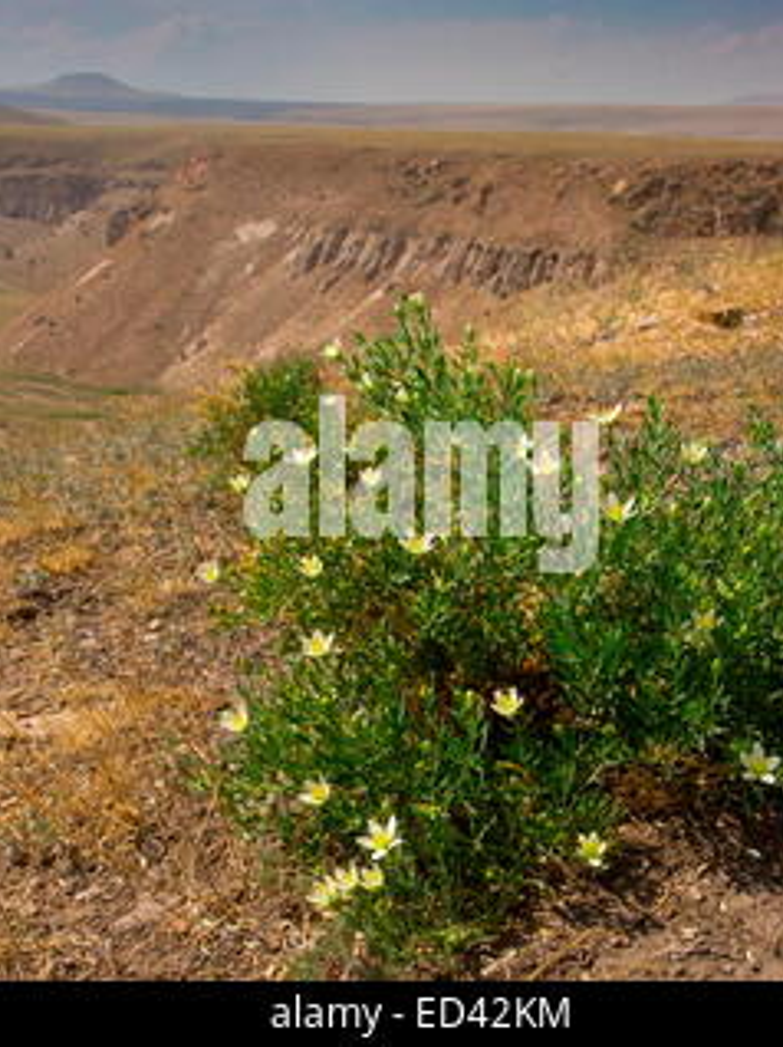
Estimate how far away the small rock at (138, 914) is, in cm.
299.4
